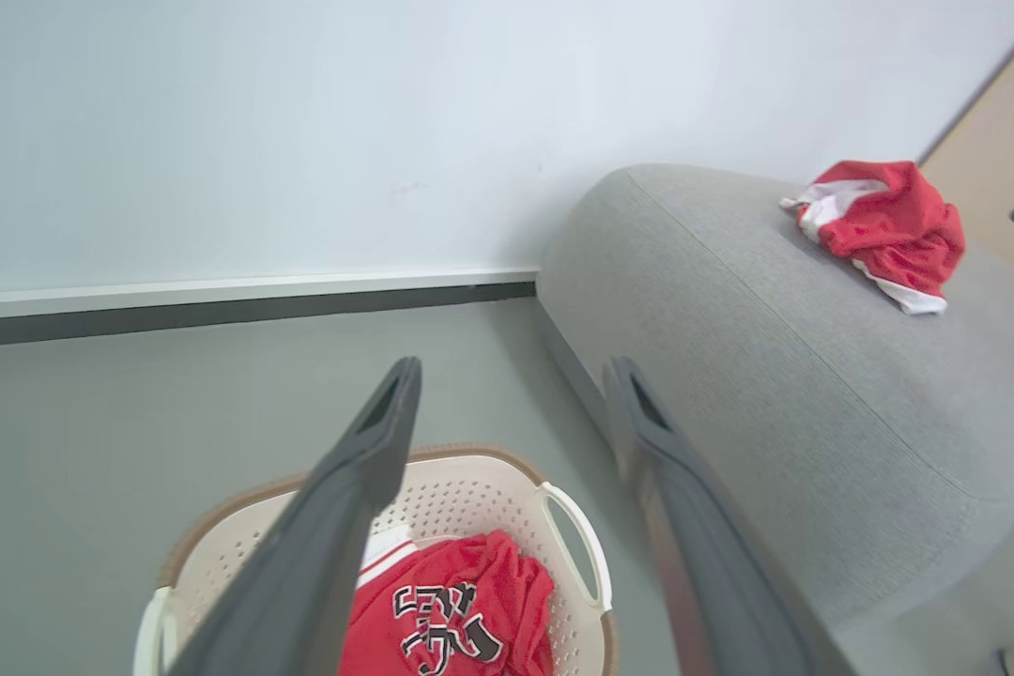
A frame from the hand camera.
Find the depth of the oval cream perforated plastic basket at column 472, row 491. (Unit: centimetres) roughly 45.8 cm
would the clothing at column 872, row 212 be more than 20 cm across no
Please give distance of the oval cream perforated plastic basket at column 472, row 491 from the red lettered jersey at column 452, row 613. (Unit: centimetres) roughly 11.0 cm
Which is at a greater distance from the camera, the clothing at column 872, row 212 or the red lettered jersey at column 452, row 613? the clothing
